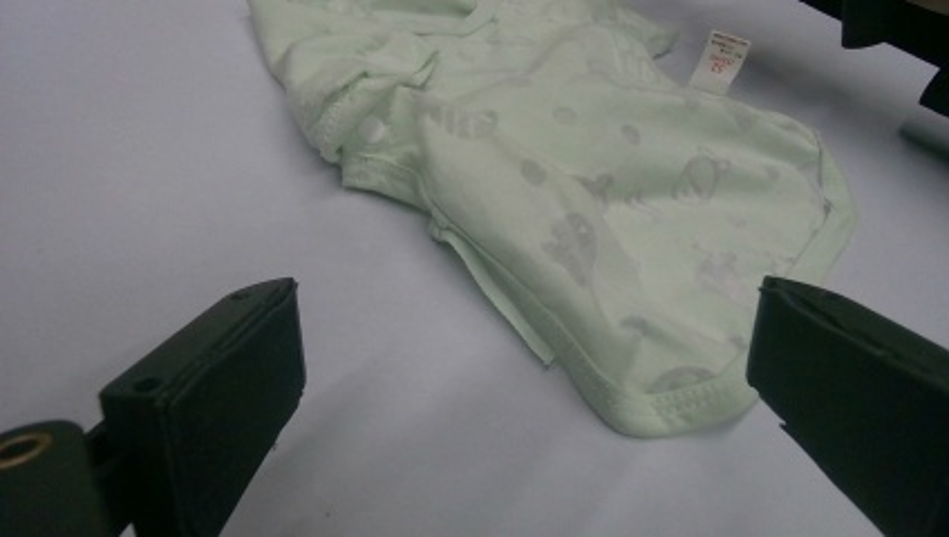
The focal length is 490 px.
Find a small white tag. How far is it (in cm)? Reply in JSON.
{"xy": [726, 48], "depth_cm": 23.8}
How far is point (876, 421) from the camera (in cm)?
6.6
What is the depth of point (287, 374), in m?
0.08
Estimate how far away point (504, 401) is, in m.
0.13
